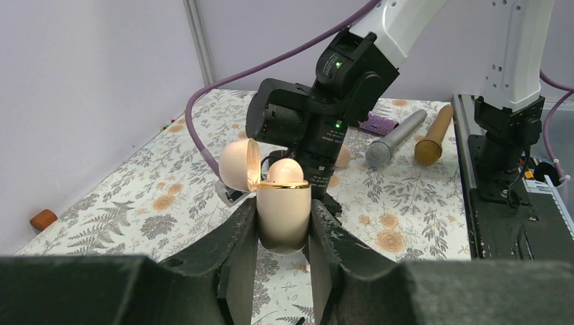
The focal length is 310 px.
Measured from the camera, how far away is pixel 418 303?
0.033 m

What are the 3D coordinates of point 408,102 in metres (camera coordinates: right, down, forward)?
(0.318, -0.157, 0.807)

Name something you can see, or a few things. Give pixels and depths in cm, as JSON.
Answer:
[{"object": "beige charging case", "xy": [283, 207], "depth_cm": 11.6}, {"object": "silver microphone", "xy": [396, 138], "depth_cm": 61.9}]

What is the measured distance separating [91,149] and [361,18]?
0.603 m

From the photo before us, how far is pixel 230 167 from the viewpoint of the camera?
120 mm

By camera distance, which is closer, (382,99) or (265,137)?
(265,137)

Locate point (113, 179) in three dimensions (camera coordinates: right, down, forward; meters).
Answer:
(-0.375, 0.036, 0.660)

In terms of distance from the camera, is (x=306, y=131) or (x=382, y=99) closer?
(x=306, y=131)

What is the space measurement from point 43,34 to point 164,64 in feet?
1.010

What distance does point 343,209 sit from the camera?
1.720 feet

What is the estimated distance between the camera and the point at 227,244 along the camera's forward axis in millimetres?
89

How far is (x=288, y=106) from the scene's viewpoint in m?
0.334

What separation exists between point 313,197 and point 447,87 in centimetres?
63.4

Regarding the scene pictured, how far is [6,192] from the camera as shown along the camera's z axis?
51.1 centimetres

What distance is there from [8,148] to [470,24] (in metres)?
0.966

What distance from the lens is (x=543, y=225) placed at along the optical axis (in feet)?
1.474

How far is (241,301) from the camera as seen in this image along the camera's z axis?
0.095 meters

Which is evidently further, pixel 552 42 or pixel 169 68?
pixel 169 68
